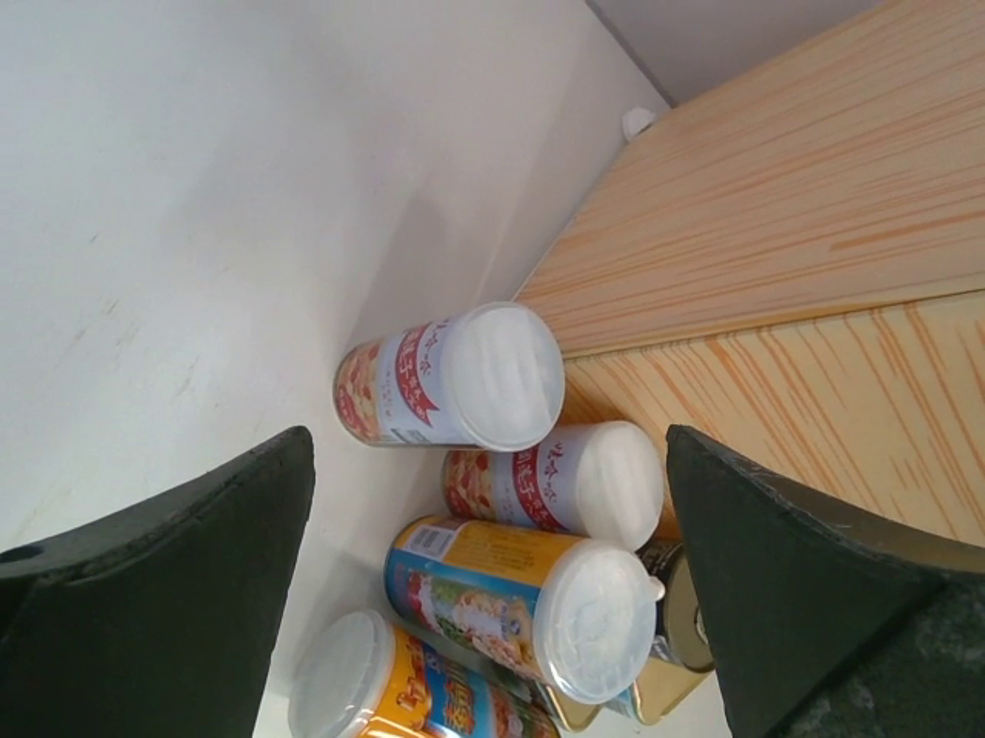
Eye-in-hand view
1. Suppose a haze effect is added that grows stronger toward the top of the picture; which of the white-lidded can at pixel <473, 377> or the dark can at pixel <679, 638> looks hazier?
the white-lidded can
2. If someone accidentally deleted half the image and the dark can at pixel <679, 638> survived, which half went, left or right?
left
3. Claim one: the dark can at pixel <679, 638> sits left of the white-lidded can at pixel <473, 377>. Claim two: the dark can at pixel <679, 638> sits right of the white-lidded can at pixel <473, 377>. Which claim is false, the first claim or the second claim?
the first claim
